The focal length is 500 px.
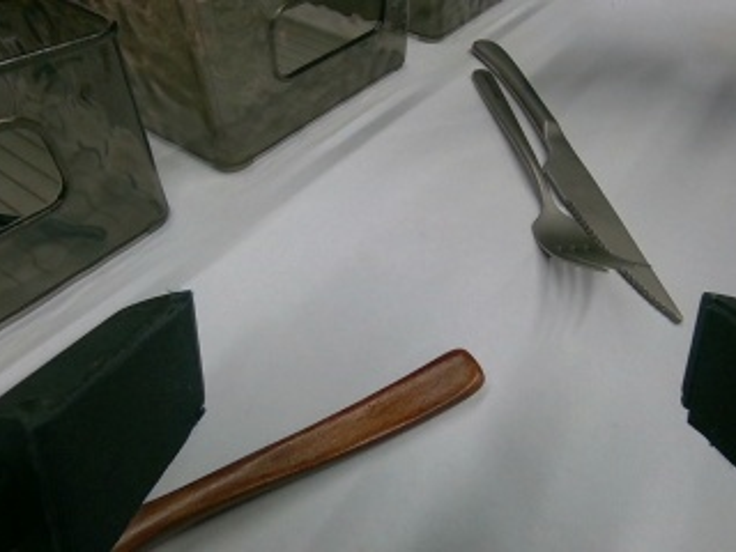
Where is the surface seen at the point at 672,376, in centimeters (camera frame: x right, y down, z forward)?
(10.7, 3.5, 16.8)

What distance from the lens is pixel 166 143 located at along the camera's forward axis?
0.247 m

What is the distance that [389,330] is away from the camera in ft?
0.585

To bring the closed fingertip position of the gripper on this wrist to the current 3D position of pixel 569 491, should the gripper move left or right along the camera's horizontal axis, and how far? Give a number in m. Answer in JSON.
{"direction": "right", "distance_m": 0.042}

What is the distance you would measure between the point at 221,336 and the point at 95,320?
0.147 feet

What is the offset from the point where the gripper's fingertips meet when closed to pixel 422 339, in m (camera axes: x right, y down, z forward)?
(0.003, 0.015, 0.063)

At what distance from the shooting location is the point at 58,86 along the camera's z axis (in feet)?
0.499

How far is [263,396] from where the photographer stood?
160 millimetres

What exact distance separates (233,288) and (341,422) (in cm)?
7.0

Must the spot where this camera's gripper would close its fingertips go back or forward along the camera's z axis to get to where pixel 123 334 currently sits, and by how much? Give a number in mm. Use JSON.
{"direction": "back", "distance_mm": 43}

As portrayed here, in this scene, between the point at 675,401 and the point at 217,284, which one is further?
the point at 217,284

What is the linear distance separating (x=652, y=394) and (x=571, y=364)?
28 millimetres

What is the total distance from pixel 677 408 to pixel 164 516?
16.0 centimetres

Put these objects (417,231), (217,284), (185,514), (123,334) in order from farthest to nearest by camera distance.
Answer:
(417,231) > (217,284) > (185,514) > (123,334)

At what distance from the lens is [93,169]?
17.3 cm

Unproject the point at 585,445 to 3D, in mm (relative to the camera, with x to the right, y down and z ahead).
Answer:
(68, 53, 151)

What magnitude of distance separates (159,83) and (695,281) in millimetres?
241

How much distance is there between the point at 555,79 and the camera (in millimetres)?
305

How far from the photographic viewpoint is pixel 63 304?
18.2cm

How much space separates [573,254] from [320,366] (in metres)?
0.113

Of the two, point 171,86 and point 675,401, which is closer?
point 675,401

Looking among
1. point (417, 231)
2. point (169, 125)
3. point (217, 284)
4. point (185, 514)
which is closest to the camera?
point (185, 514)

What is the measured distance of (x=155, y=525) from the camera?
0.431 ft

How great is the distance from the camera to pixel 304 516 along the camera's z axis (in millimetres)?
137

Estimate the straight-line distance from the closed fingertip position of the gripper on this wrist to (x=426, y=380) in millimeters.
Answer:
53

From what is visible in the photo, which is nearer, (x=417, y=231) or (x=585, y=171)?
(x=417, y=231)

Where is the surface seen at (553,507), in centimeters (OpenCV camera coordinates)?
(5.3, 6.6, 13.9)
